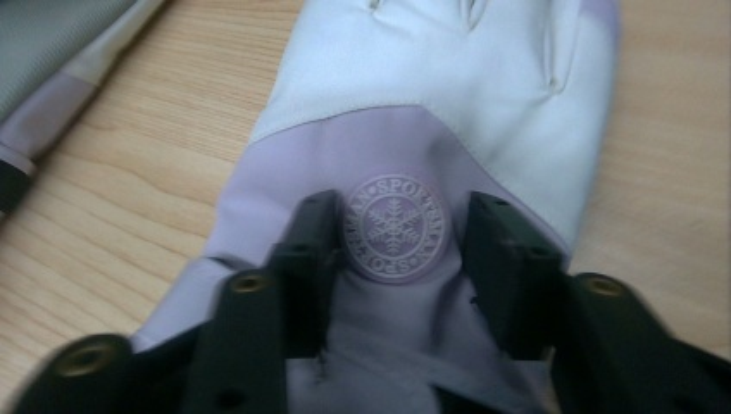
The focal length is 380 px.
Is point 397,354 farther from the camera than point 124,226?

No.

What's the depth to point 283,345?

5.4 cm.

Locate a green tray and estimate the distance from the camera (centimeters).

Not in frame.

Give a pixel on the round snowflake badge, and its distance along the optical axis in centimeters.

397,226, 9.4 cm

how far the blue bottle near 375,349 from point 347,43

No blue bottle in view.

